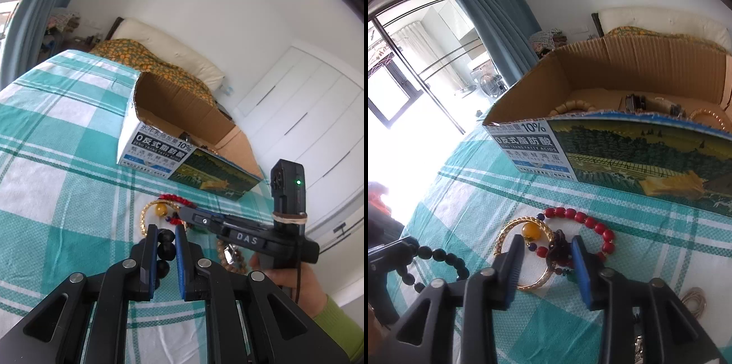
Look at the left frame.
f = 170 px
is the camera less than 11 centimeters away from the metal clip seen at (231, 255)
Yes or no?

no

